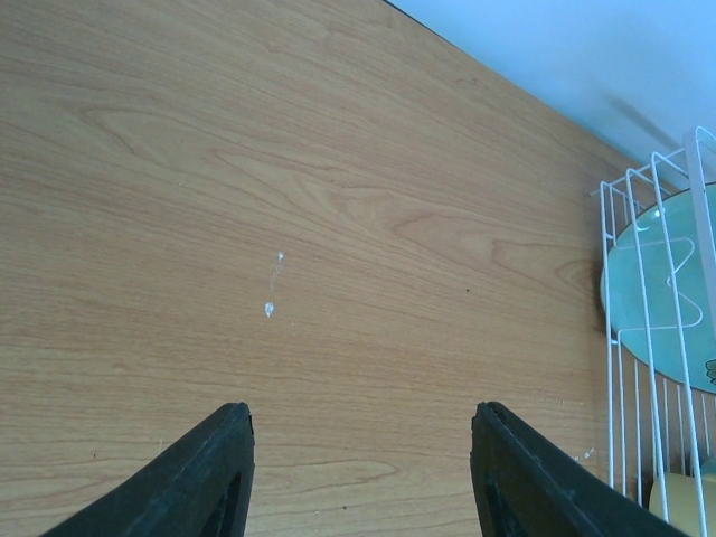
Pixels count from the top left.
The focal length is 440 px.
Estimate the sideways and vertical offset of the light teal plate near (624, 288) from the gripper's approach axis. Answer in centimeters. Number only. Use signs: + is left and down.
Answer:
[-26.8, 12.9]
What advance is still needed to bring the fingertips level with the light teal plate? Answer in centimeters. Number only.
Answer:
32.2
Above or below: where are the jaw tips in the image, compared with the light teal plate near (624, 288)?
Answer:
below
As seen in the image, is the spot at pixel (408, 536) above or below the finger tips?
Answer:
below
